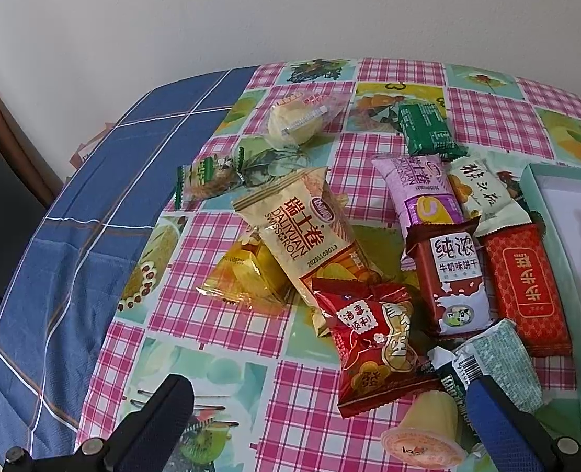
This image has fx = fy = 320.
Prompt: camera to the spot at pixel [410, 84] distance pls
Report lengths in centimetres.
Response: It's about 37.8 cm away.

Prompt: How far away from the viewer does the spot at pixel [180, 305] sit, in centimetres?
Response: Maybe 25.2 cm.

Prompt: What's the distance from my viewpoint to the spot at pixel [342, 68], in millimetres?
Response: The camera is 435 mm from the spot at pixel [342, 68].

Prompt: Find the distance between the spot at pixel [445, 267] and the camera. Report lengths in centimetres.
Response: Maybe 18.4 cm.

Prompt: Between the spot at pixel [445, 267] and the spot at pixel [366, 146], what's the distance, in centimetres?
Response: ~17.9 cm

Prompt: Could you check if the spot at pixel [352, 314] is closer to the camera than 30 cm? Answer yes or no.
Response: Yes.

